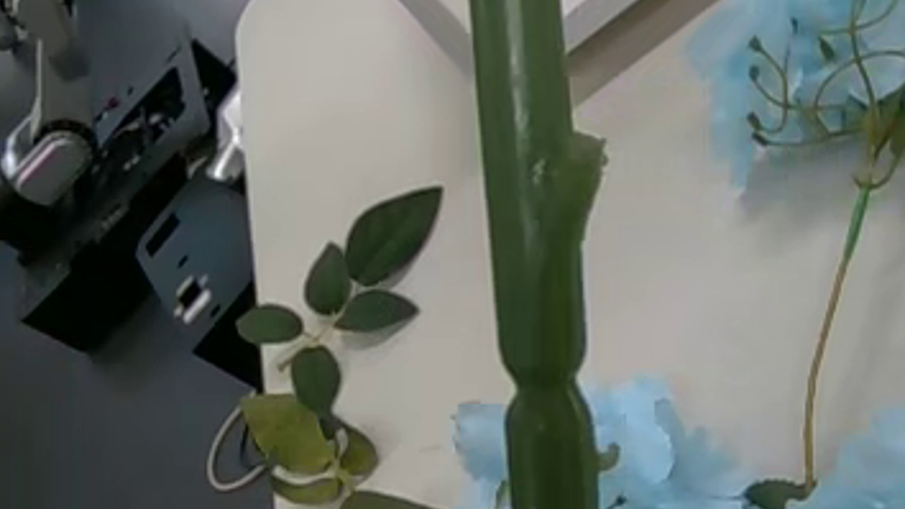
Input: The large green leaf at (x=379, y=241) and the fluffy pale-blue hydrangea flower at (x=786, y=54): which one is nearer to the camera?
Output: The fluffy pale-blue hydrangea flower
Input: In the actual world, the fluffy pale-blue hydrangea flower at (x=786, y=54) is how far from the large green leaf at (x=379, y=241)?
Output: 28.6 cm
